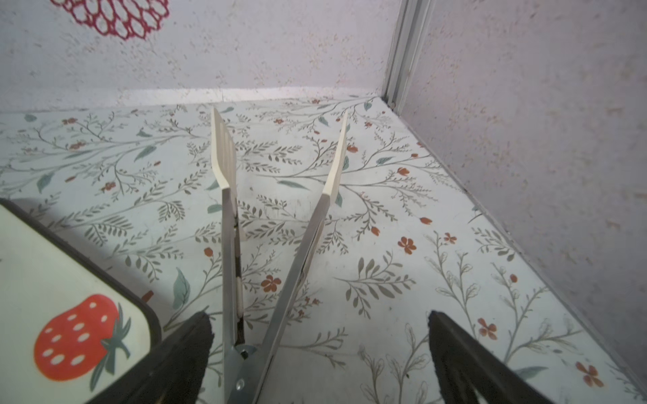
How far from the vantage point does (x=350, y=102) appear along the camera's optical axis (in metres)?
0.420

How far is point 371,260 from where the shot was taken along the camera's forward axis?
0.202 metres

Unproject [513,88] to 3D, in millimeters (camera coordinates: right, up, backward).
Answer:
(226, 120, -265)

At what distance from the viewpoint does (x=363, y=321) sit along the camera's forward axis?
0.168m

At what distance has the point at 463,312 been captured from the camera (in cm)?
17.6

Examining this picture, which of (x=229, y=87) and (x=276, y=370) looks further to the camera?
(x=229, y=87)

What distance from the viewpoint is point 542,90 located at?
0.239 meters

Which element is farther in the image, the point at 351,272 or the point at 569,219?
the point at 569,219

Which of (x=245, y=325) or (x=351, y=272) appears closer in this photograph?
(x=245, y=325)

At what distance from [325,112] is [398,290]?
29.4cm

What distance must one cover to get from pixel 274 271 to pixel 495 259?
201mm

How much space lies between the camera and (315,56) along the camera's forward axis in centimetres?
41.4

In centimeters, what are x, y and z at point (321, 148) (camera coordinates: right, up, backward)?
(0.1, 6.2, -31.5)

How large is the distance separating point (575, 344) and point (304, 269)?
204mm

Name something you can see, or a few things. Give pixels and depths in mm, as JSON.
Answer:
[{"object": "tray", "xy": [52, 266], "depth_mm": 172}]

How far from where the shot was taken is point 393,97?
0.473 metres

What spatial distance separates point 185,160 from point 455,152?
389 mm

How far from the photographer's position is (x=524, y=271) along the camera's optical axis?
20.1cm
